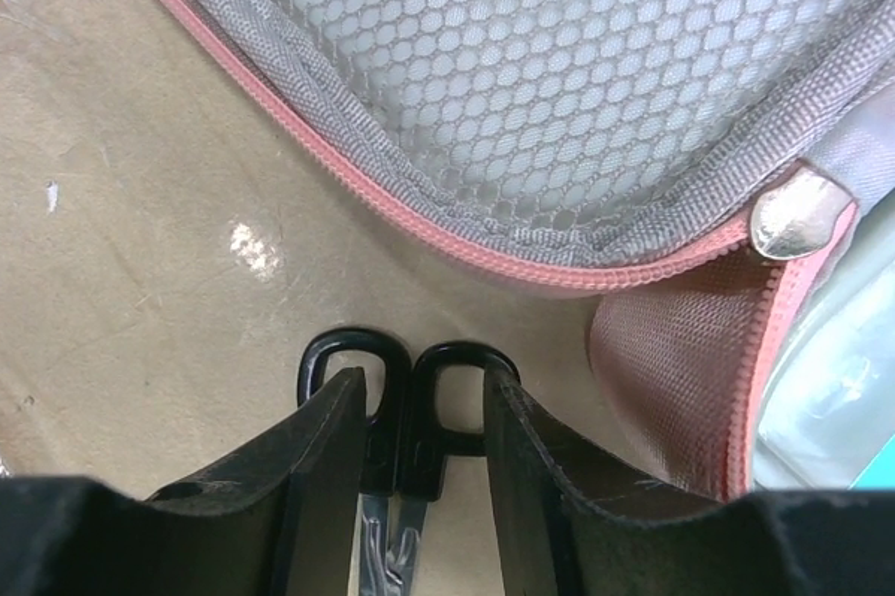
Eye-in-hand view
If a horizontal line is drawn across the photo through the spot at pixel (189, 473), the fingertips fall above it.
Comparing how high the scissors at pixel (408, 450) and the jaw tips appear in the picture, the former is lower.
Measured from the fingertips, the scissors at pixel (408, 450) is 0.030m away.
